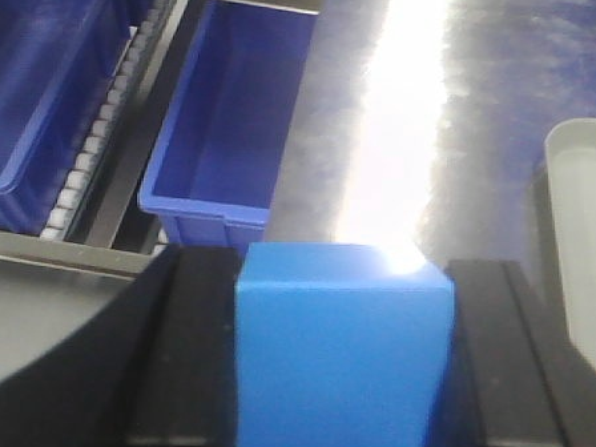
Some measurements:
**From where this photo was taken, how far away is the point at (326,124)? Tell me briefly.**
Roughly 14.4 in.

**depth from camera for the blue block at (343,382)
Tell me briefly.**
Looks like 4.0 in.

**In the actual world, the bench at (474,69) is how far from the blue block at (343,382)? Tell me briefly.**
Somewhere around 13.5 in.

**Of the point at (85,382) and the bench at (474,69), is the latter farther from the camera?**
yes

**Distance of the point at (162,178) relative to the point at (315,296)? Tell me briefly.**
Looks like 29.8 in.

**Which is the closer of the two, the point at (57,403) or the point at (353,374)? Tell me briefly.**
It looks like the point at (57,403) is nearer.

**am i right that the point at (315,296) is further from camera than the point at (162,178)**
no

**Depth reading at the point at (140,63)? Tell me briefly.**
Estimated at 44.2 in.

